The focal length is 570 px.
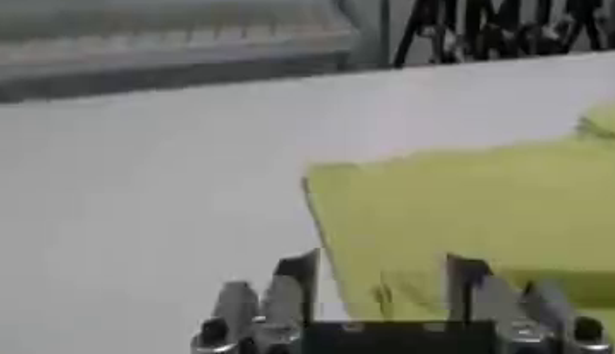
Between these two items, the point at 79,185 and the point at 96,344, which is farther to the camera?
the point at 79,185

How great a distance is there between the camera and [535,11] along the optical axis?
1.369m

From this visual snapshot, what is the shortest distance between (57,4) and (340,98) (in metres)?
1.051

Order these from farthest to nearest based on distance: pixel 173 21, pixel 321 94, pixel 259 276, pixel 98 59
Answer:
pixel 173 21 > pixel 98 59 > pixel 321 94 > pixel 259 276

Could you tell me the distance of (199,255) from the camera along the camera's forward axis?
0.393 metres

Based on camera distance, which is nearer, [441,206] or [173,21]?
[441,206]

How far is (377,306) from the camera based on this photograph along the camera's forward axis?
1.091ft

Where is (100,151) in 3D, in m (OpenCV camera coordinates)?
(-0.196, -0.026, 0.553)

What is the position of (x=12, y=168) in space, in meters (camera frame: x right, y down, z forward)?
(-0.264, -0.009, 0.529)

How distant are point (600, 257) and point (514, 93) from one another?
0.320 m

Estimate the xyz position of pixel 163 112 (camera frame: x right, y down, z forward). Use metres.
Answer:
(-0.158, -0.073, 0.637)

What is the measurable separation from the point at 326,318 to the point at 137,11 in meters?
1.241

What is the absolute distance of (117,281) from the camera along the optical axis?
0.374m

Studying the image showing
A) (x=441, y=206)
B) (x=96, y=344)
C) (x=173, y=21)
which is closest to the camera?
(x=96, y=344)

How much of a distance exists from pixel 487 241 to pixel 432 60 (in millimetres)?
1043

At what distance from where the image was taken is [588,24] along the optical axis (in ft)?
4.739

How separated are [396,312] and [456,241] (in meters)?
0.084

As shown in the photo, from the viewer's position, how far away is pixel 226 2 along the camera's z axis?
4.750ft

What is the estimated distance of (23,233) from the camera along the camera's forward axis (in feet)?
1.414

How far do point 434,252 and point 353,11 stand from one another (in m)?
0.922

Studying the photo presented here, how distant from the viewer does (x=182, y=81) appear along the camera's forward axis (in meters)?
1.480

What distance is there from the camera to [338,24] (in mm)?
1180
